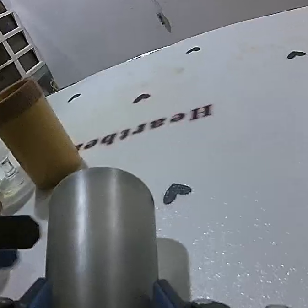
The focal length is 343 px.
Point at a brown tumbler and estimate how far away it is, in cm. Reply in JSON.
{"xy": [31, 135], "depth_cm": 36.3}
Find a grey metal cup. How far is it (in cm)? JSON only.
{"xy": [102, 270], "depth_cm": 12.5}
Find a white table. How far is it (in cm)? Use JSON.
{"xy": [304, 206], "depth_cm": 19.8}
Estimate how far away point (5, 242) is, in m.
0.165
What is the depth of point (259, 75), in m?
0.363
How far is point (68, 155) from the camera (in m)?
0.394
